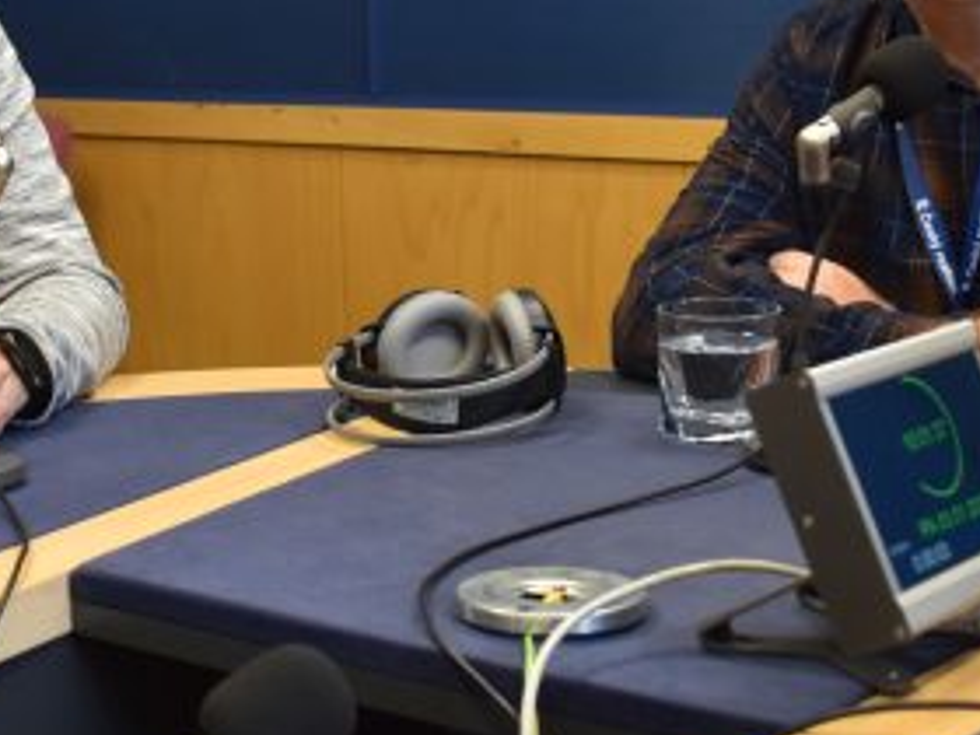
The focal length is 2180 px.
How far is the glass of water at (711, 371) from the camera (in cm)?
193.0
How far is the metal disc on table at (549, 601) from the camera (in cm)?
145.6
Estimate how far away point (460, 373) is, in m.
1.995
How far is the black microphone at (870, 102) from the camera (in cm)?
167.2
